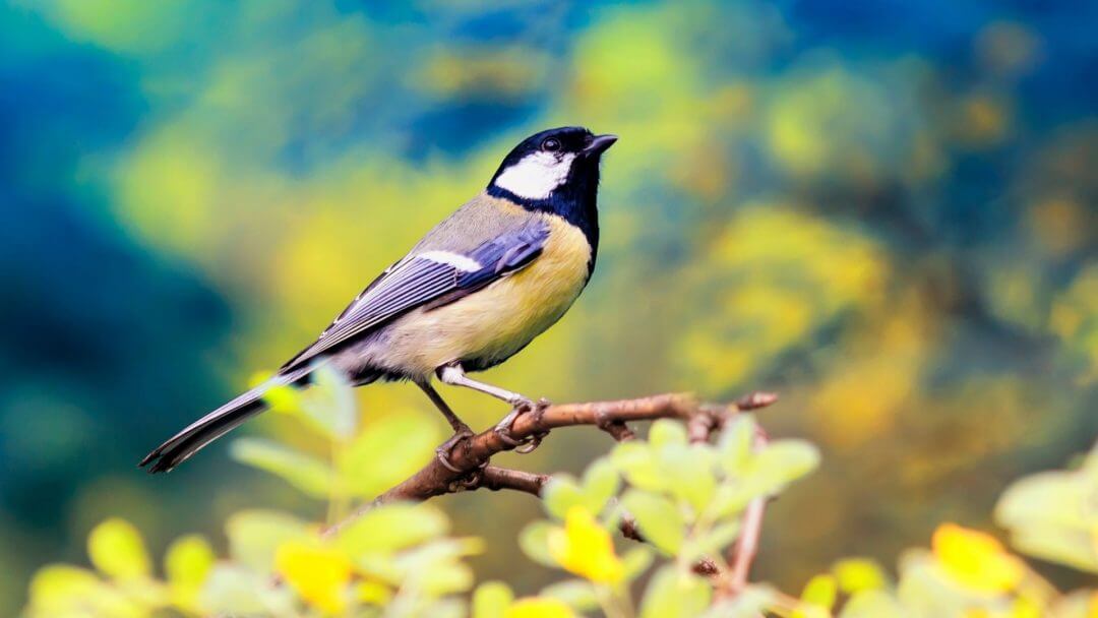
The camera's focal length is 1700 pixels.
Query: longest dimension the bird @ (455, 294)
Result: 15.0 cm
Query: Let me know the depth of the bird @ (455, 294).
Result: 44.6 cm
